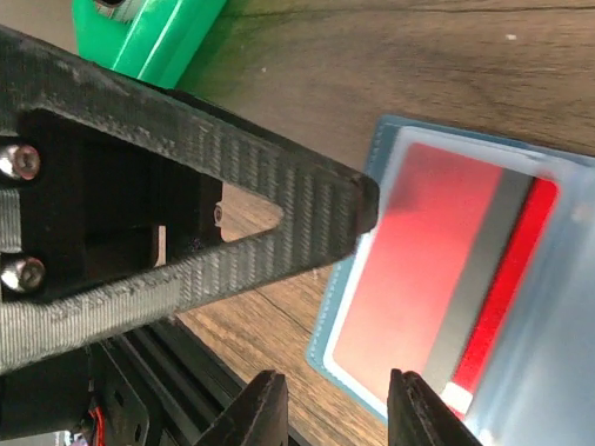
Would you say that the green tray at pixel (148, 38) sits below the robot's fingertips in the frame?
no
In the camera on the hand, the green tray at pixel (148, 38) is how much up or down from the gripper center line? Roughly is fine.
62 millimeters up
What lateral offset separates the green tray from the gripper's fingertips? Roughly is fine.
109 millimeters left
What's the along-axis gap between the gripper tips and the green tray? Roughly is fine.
around 211 millimeters
